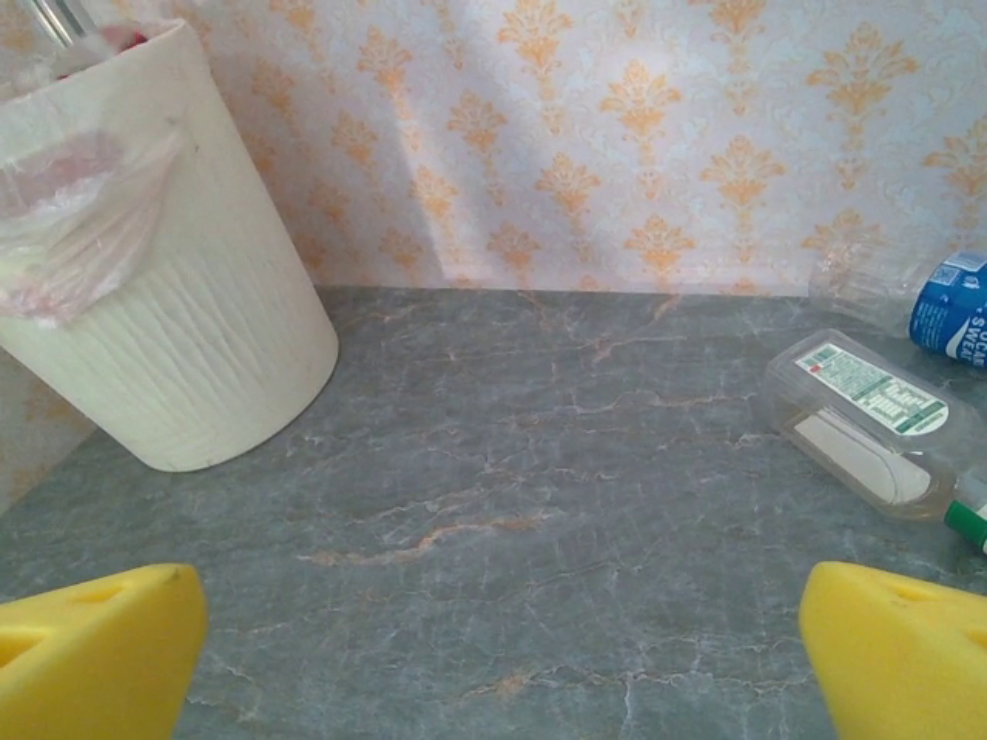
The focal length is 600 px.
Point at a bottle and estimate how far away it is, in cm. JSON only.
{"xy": [892, 435], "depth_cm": 29.5}
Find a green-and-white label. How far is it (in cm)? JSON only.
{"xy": [889, 400], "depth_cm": 31.0}
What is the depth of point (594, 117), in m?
0.47
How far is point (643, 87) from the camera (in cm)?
43.7
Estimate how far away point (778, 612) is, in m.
0.30
